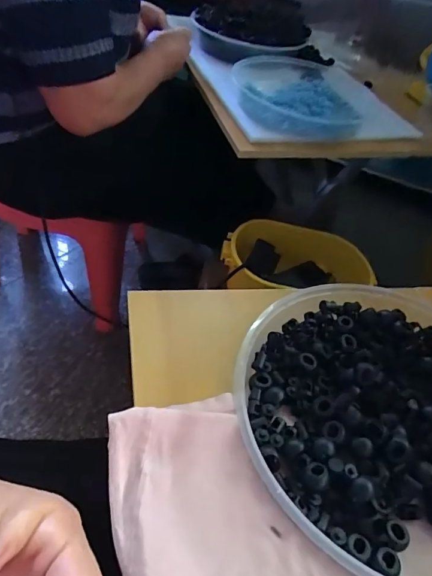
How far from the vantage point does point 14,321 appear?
96.1 cm

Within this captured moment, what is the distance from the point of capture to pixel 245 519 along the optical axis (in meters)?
0.259

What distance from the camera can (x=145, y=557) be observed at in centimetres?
23.3

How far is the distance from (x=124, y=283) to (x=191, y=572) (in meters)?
0.985

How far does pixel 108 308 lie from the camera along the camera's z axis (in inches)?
35.49

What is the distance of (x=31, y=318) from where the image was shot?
3.199 feet

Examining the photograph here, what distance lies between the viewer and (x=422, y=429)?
313mm

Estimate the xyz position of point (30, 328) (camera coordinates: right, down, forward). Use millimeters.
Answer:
(-424, 93, 955)

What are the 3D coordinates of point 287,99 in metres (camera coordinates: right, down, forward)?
(0.117, -0.310, 0.721)

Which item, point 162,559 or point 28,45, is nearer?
point 162,559

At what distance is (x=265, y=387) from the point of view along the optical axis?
0.315 m

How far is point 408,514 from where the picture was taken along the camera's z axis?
0.275 m

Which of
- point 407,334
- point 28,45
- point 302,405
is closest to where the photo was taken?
point 302,405

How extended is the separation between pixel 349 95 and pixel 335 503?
722 mm

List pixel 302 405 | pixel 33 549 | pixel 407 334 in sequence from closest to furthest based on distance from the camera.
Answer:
1. pixel 33 549
2. pixel 302 405
3. pixel 407 334

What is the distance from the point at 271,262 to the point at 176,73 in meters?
0.345

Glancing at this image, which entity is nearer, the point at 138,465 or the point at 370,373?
the point at 138,465

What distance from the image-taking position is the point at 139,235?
1.201 meters

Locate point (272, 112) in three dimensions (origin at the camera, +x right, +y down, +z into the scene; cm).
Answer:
(8.4, -26.2, 65.2)

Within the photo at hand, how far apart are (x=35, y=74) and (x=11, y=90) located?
0.052 meters

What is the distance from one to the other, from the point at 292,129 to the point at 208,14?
0.353m

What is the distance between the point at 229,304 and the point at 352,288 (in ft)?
0.368

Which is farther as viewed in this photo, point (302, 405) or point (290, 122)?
point (290, 122)
